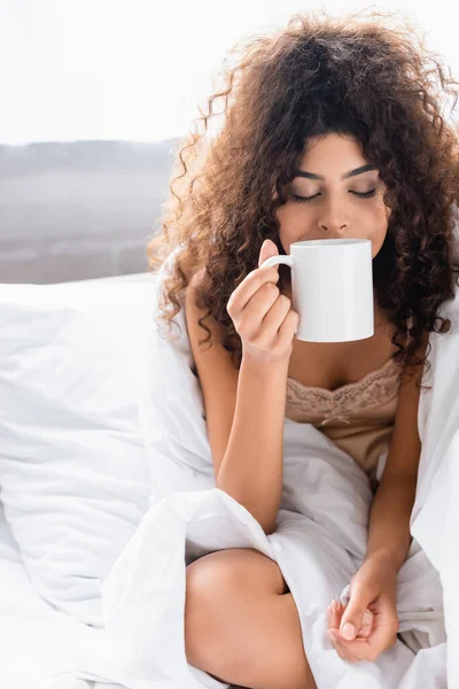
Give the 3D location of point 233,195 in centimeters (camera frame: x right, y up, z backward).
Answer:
(1, 20, -113)

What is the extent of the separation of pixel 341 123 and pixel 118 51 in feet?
2.95

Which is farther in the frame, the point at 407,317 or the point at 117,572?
the point at 407,317

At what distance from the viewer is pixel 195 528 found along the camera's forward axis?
1005mm

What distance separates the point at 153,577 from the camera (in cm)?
94

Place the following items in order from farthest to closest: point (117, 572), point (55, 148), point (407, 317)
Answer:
point (55, 148) > point (407, 317) > point (117, 572)

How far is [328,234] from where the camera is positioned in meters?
1.00

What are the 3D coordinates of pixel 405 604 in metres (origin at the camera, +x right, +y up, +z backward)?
(0.20, -0.30, -0.98)

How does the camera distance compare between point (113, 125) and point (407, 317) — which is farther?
point (113, 125)

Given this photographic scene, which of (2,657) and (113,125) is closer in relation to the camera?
(2,657)

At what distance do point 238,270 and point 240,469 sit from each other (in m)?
0.27

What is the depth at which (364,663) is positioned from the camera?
0.88m

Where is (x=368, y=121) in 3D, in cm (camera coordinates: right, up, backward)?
(17, 27, -101)

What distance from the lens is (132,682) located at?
90 cm

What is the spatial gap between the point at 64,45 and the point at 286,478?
1.02 m

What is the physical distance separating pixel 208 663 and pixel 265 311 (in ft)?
1.26

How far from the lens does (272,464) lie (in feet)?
3.54

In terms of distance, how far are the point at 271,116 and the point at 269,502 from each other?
486mm

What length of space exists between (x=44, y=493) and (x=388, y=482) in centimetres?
51

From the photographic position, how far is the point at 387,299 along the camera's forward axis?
118cm

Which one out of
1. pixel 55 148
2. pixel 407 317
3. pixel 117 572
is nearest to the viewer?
pixel 117 572

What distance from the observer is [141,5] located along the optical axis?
177cm

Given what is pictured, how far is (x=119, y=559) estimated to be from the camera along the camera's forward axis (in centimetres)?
98
